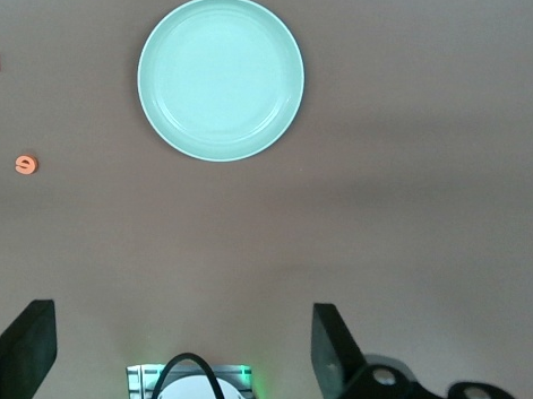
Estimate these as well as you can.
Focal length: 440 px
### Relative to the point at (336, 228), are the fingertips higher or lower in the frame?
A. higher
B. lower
B

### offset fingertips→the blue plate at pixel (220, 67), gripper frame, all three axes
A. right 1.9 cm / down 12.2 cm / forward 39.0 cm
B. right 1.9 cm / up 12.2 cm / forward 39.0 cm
B

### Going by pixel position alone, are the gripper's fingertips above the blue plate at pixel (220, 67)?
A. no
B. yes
A

